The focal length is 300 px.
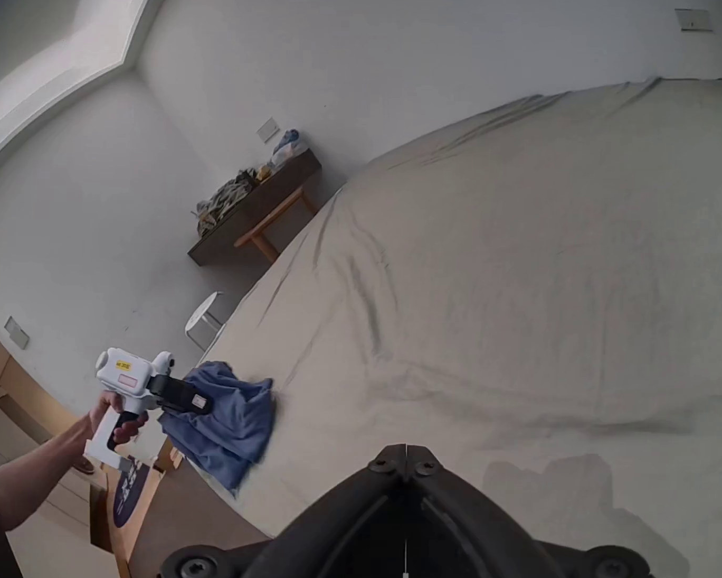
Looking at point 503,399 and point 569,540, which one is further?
point 503,399

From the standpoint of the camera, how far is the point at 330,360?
0.442 metres

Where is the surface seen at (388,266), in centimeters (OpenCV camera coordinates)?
(4.9, -4.2, 55.2)

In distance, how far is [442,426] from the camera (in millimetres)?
257

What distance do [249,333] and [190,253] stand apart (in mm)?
1595

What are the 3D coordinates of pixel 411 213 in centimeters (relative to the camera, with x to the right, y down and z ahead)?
(11.5, -17.8, 68.0)

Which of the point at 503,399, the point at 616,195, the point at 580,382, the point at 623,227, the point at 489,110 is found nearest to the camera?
the point at 580,382

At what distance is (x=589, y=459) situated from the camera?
6.05 inches

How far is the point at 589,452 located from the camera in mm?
158

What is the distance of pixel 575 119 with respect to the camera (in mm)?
606

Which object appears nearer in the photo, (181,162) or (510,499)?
(510,499)

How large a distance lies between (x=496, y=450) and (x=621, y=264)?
0.251 meters

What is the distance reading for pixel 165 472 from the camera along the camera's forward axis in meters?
1.543

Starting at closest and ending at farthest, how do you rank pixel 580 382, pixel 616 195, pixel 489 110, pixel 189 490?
pixel 580 382, pixel 616 195, pixel 489 110, pixel 189 490

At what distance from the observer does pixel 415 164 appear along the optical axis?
3.278 ft

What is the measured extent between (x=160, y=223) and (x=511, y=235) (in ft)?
7.357

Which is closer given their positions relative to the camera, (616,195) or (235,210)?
(616,195)

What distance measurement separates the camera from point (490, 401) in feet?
0.807

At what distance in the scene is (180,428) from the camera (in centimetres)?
41.6

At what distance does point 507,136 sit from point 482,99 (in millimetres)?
494

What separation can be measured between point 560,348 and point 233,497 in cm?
46.6

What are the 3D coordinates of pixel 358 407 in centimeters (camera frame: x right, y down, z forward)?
(-0.5, 14.0, 33.9)

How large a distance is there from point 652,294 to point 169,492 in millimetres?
2306
